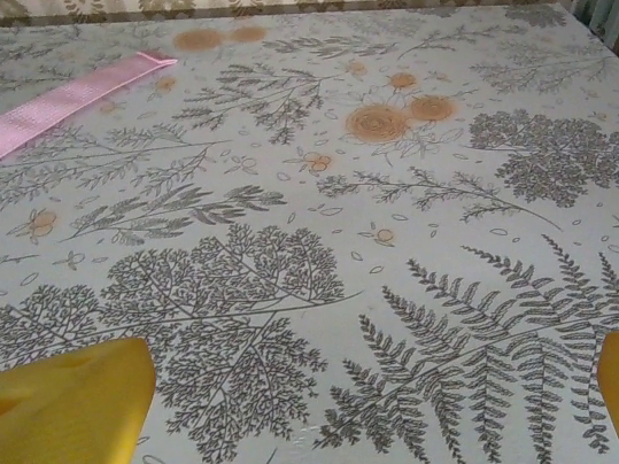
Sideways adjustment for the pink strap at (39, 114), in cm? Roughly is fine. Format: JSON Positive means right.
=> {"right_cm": -22}
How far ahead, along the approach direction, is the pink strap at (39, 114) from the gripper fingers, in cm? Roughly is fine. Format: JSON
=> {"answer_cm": 21}
